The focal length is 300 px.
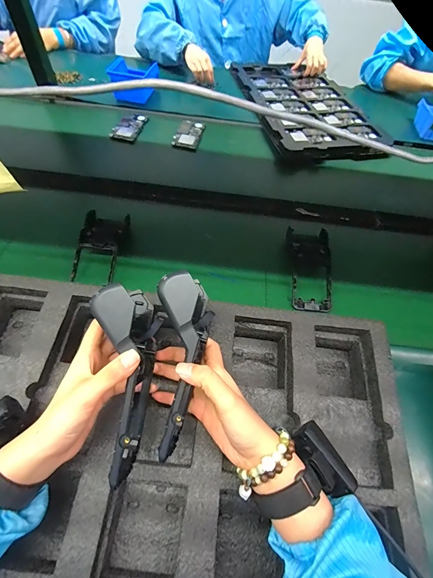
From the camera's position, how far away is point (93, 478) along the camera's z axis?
0.32 meters

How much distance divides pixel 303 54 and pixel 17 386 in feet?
4.09

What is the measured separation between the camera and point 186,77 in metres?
0.98

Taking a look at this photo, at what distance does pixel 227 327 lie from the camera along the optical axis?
0.41m

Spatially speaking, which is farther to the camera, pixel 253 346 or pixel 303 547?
pixel 253 346

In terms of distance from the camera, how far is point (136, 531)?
351 mm

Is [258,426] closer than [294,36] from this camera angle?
Yes

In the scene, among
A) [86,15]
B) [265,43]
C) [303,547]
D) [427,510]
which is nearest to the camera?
[303,547]

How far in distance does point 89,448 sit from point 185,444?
109mm

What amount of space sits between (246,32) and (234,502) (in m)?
1.43

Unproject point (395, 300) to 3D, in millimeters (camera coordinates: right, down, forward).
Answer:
(354, 22, 589)

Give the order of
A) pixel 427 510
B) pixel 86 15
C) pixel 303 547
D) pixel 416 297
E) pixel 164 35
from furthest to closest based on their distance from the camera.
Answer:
pixel 86 15 → pixel 164 35 → pixel 416 297 → pixel 427 510 → pixel 303 547

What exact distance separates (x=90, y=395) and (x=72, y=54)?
4.040 feet

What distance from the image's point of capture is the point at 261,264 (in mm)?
681

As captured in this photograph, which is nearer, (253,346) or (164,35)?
(253,346)

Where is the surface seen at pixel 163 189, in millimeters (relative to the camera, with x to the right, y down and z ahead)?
(-119, -222, 665)

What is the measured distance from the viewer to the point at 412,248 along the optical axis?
66.7 centimetres

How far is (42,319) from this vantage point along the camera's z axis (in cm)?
40.0

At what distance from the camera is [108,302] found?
0.902ft

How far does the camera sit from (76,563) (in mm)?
283

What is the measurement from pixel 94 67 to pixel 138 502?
1.36 metres

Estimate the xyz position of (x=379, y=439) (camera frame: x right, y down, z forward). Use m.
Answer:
(0.207, 0.192, 0.379)

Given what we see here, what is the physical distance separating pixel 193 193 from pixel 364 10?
2201 millimetres
